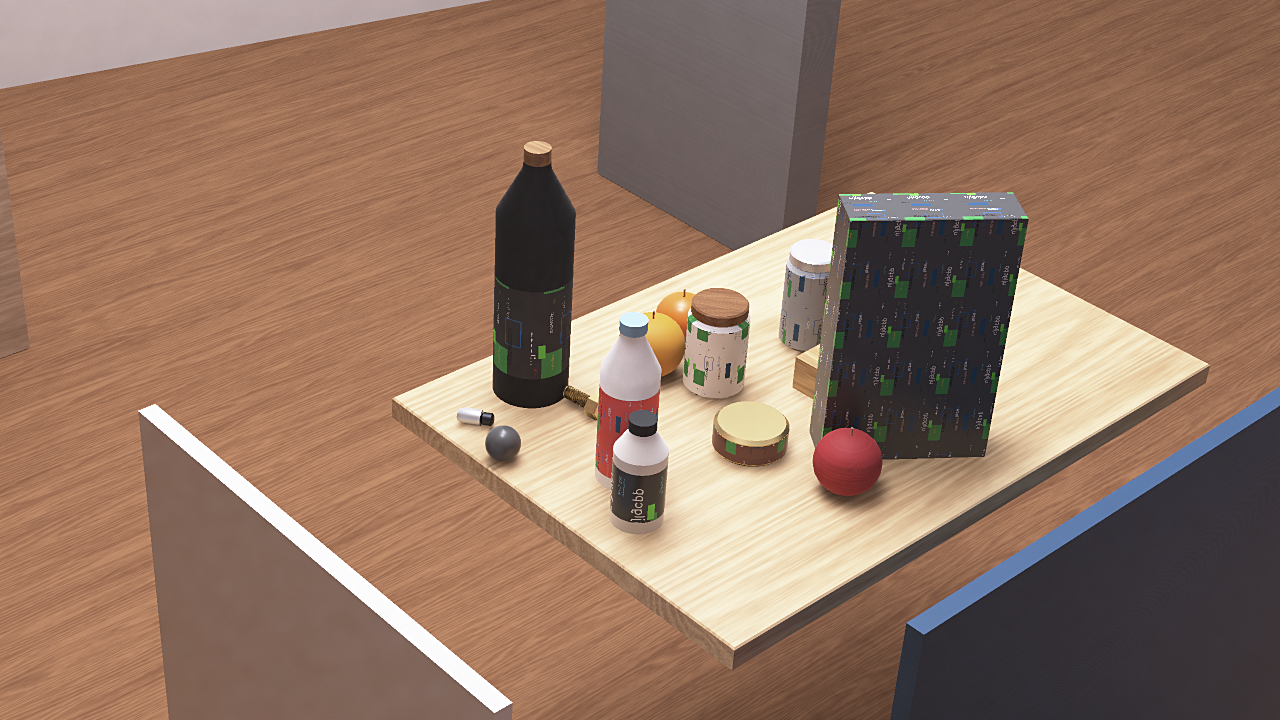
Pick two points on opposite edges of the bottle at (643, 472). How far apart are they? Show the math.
Actual size: about 5.6 cm
Edges: (612, 470), (666, 474)
Size in the image = sqrt((666 - 612)^2 + (474 - 470)^2) = 54 px
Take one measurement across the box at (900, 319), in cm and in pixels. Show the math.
Actual size: about 20.2 cm
Edges: (824, 310), (1007, 333)
Size in the image = sqrt((1007 - 824)^2 + (333 - 310)^2) = 184 px
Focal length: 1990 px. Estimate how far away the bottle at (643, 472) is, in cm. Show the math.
Depth = focal length * actual size / size in the image = 1990 * 5.6 / 54 = 206.4 cm
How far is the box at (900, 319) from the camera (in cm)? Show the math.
Depth = focal length * actual size / size in the image = 1990 * 20.2 / 184 = 218.5 cm
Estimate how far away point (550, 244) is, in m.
2.164
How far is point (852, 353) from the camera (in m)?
2.145
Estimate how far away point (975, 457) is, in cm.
224.5
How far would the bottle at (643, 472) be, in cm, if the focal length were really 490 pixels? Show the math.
Depth = focal length * actual size / size in the image = 490 * 5.6 / 54 = 50.8 cm
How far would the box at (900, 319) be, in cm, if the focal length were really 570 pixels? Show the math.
Depth = focal length * actual size / size in the image = 570 * 20.2 / 184 = 62.6 cm
